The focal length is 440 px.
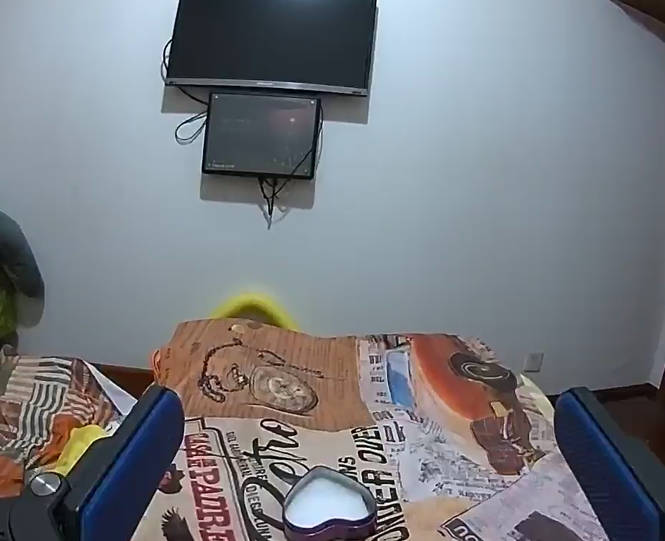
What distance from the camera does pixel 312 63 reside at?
4.706 ft

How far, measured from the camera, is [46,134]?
1441 mm

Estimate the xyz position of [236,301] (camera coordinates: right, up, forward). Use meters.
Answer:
(-0.359, -0.115, 1.623)

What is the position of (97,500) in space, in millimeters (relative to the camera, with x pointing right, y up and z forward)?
(-46, -44, 68)

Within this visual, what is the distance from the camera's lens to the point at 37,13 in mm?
1332

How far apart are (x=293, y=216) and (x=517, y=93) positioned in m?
1.032

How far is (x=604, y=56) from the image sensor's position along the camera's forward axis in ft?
5.200

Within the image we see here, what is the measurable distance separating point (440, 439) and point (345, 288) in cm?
104.4

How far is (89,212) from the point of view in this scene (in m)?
1.520

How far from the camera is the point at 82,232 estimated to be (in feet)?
5.022

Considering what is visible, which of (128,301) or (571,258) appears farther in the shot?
(571,258)

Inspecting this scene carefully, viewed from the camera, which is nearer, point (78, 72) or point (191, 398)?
point (191, 398)

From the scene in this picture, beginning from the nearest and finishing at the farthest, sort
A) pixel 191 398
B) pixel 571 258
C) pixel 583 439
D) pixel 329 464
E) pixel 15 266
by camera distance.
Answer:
pixel 583 439, pixel 329 464, pixel 191 398, pixel 15 266, pixel 571 258

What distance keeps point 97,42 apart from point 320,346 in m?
1.457

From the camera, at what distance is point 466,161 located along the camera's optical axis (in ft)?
5.327

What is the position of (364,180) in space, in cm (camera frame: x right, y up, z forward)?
(11.6, 33.1, 160.3)

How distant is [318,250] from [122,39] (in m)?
1.144

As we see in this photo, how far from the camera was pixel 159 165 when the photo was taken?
152.1 centimetres

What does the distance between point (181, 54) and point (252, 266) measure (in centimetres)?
82.4

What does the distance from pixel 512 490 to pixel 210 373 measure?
0.541 metres

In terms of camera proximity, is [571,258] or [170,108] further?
[571,258]

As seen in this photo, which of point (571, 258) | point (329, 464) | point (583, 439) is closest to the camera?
point (583, 439)

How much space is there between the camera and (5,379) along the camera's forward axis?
36.29 inches
